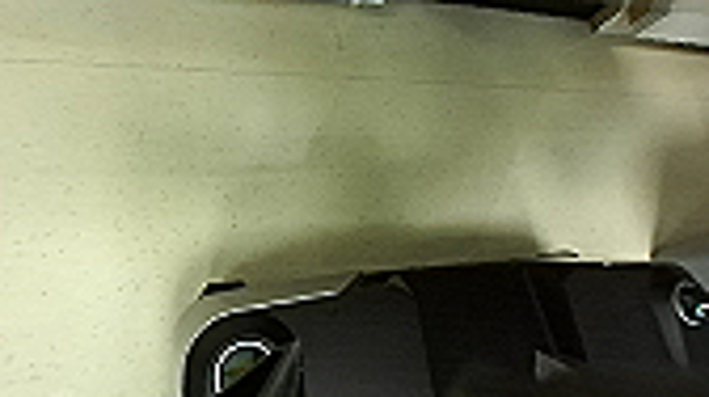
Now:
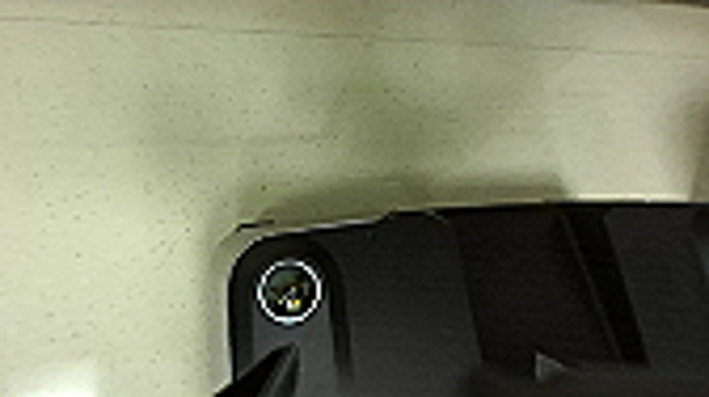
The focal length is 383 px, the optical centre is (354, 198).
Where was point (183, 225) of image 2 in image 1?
[153, 263]
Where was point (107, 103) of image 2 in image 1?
[81, 140]
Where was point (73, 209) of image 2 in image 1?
[41, 247]
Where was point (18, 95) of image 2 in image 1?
out of view
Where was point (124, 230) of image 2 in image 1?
[91, 269]
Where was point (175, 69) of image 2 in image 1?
[151, 108]
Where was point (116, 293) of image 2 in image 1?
[79, 333]
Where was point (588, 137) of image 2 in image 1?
[559, 179]
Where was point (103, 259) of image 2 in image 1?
[68, 299]
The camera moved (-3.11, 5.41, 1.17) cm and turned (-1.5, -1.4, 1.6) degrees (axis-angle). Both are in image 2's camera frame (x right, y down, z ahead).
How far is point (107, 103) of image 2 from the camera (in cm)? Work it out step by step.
Match in image 1: (81, 140)
Lens distortion: small
Corrected for the turn = (81, 140) rotated by (1.5, 1.4, -1.6) degrees = (92, 138)
Disparity in y = 138 - 103 = 35 px
Pixels from centre = 138 - 198 = -60 px
Depth = (focal length × move down - pixels from centre × move ahead) / disparity = (383 × 5.41 - (-60) × 1.17) / 35 = (2072.03 - (-70.2)) / 35 = 2142.23 / 35 = 61.2 cm
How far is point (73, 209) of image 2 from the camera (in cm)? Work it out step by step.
Match in image 1: (41, 247)
Lens distortion: small
Corrected for the turn = (41, 247) rotated by (1.5, 1.4, -1.6) degrees = (59, 244)
Disparity in y = 244 - 209 = 35 px
Pixels from centre = 244 - 198 = 46 px
Depth = (focal length × move down - pixels from centre × move ahead) / disparity = (383 × 5.41 - 46 × 1.17) / 35 = (2072.03 - 53.82) / 35 = 2018.21 / 35 = 57.7 cm
